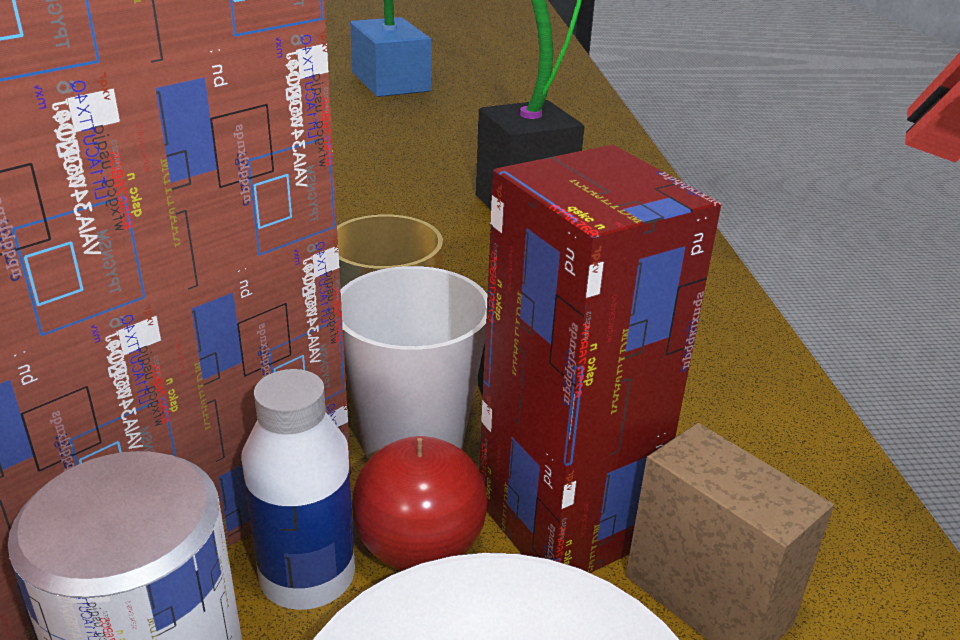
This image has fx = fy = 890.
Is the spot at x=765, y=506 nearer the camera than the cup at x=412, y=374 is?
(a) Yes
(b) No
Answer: a
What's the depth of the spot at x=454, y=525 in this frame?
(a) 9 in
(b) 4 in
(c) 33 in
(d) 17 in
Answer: d
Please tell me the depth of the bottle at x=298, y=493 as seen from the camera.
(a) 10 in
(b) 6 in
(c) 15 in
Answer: c
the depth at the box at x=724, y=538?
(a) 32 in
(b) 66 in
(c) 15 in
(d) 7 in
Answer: c
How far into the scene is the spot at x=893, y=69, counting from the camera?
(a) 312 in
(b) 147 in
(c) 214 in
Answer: b
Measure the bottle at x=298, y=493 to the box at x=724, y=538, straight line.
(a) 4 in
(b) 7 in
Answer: b
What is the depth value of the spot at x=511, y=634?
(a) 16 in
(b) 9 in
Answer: a
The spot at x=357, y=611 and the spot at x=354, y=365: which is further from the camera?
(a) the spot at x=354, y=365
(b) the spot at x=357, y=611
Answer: a
